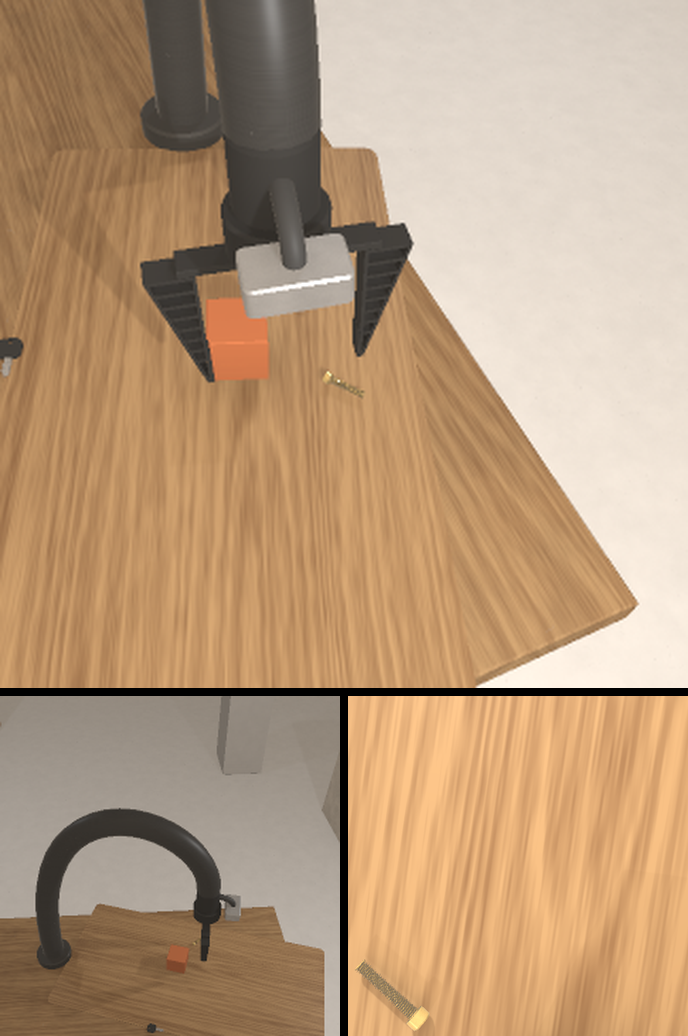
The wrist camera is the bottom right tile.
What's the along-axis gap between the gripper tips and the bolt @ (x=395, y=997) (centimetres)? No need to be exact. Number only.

7

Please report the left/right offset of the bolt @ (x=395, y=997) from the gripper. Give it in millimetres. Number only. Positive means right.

-48

